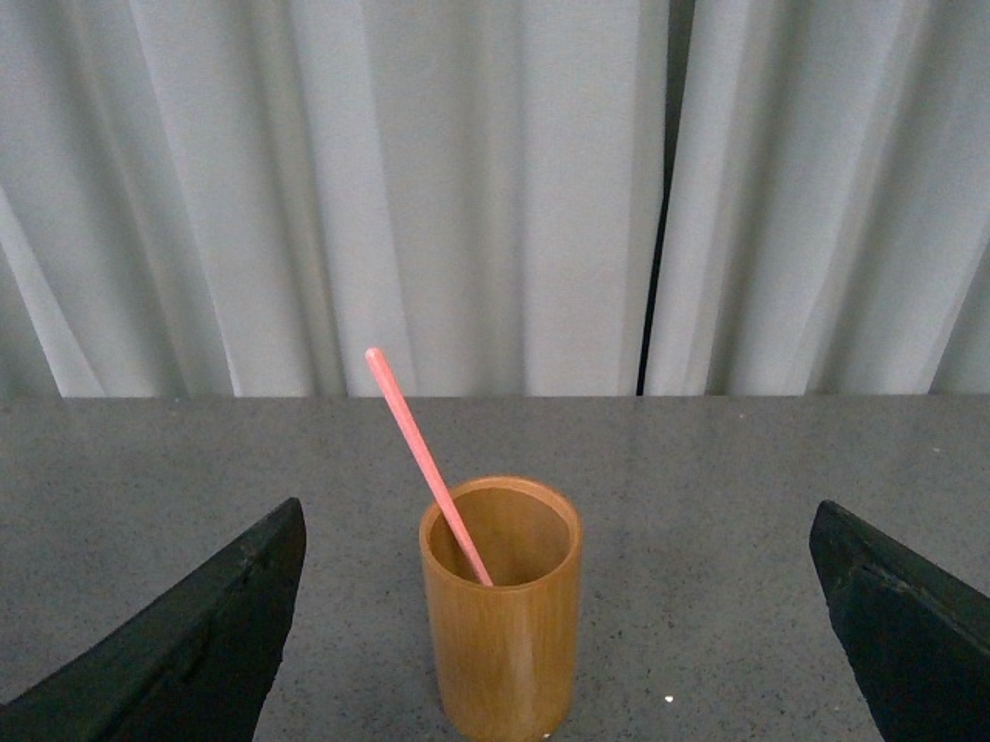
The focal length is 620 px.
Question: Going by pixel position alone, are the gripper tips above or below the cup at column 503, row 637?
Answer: above

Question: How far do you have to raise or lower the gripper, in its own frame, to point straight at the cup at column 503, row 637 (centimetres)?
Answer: 18 down

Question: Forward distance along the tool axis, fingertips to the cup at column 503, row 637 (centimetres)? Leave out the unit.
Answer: 11

